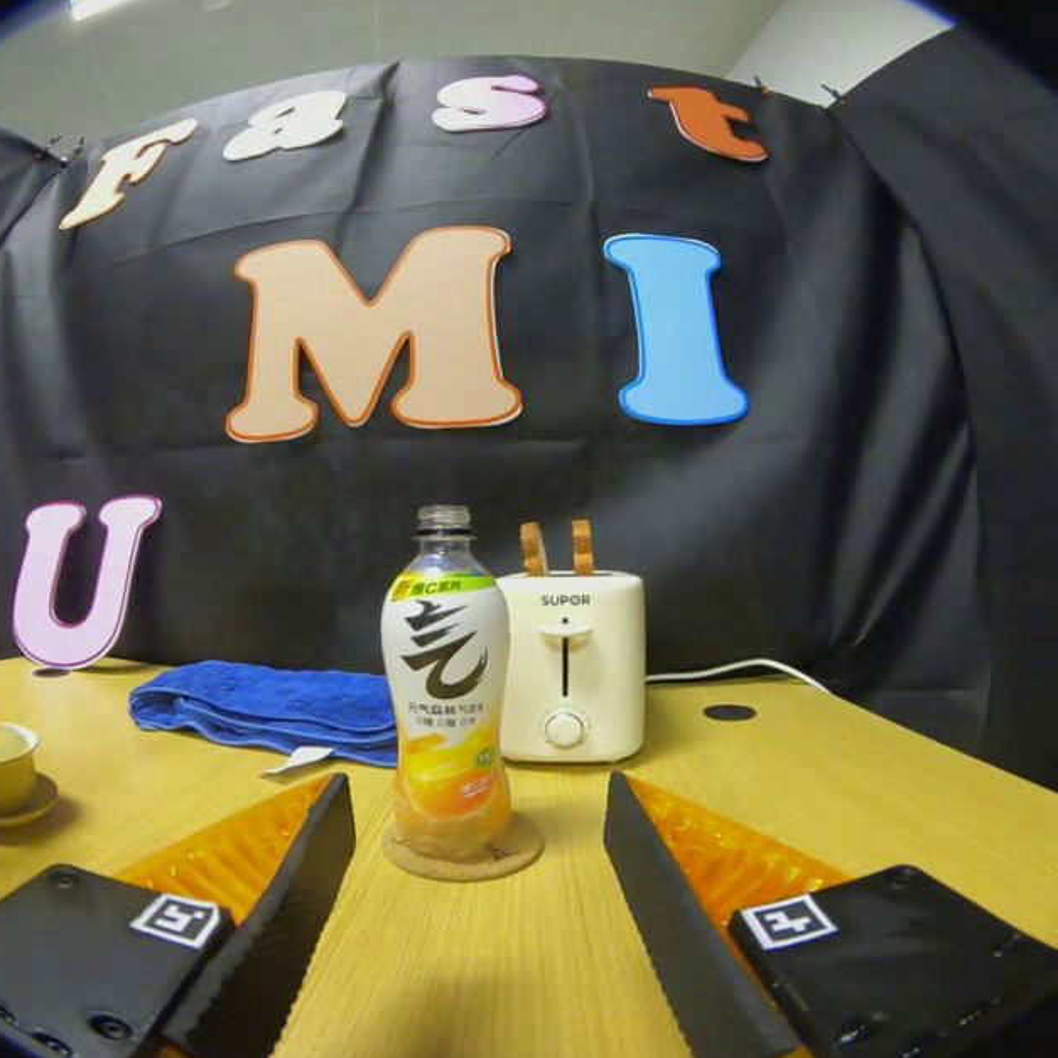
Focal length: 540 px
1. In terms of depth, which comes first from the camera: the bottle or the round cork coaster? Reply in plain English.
The bottle is nearer the lens.
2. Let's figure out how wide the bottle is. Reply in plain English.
Just about 0.053 m.
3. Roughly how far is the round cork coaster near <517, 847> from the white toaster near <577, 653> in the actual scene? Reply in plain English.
Looks like 0.170 m.
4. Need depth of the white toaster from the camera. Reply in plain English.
Close to 0.391 m.
